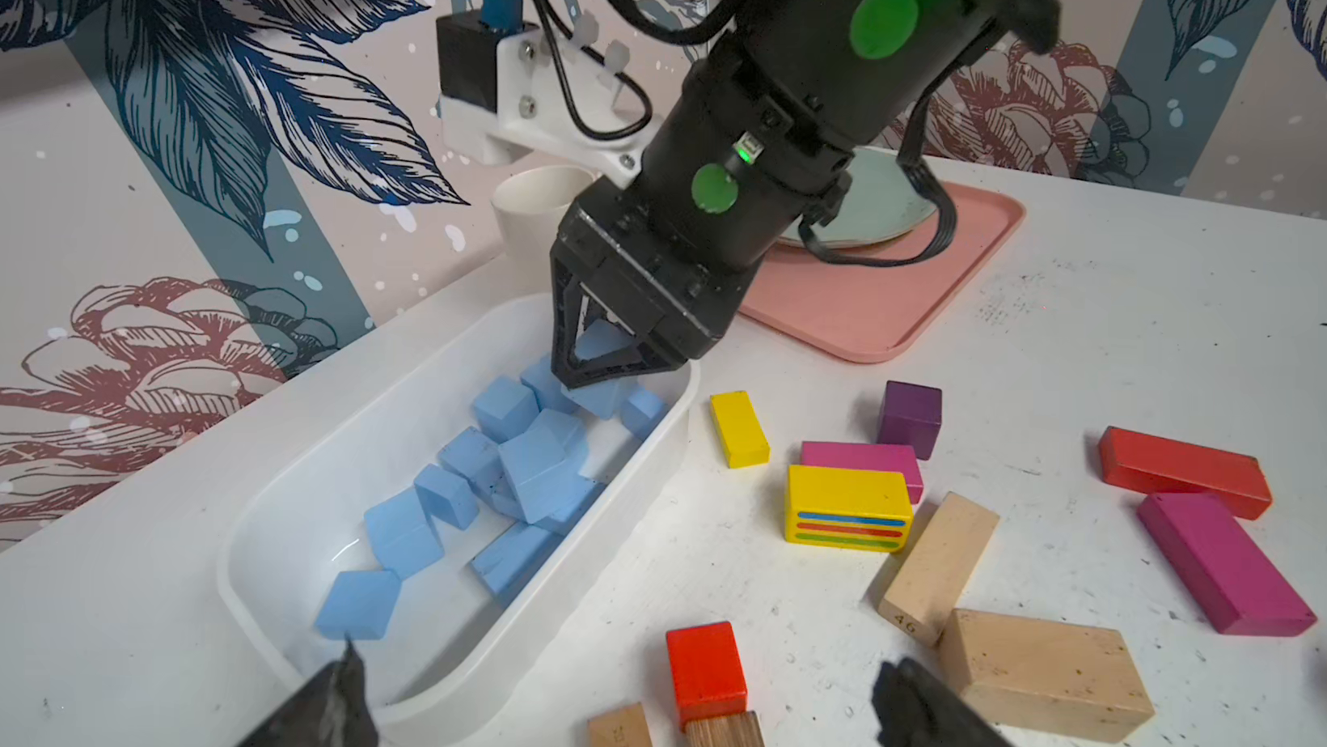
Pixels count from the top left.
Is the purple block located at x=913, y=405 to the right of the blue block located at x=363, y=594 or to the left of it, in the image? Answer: Right
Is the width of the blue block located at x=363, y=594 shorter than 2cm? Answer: No
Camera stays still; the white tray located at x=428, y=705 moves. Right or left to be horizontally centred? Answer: Right
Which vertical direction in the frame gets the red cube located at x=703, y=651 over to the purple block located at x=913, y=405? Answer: Up
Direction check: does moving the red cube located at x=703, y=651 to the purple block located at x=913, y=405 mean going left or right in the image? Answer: Right
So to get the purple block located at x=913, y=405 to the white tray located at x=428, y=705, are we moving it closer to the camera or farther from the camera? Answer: Closer
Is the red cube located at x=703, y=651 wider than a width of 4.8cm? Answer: No
